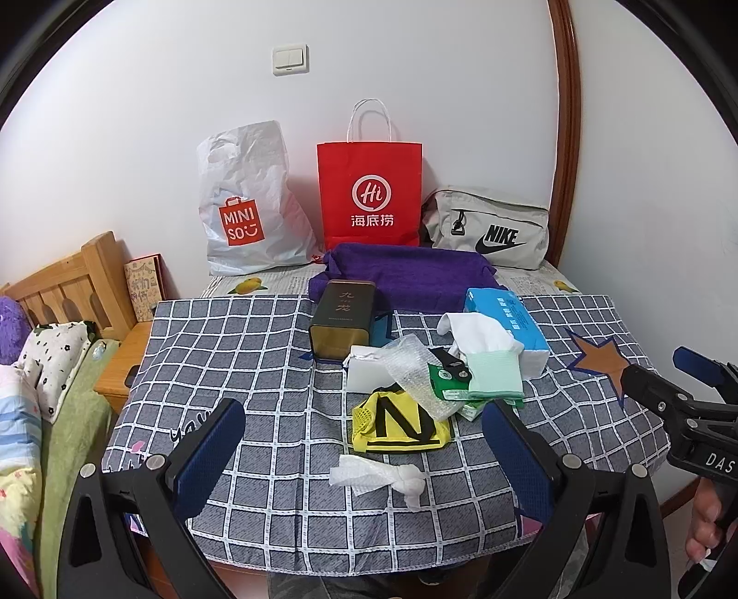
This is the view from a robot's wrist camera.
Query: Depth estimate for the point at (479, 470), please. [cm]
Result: about 25.3 cm
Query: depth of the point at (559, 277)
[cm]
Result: about 62.5 cm
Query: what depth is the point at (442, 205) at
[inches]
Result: about 24.7 in
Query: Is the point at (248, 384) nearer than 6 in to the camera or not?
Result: no
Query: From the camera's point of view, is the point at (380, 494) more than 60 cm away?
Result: no
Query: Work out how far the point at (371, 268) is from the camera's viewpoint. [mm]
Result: about 606 mm
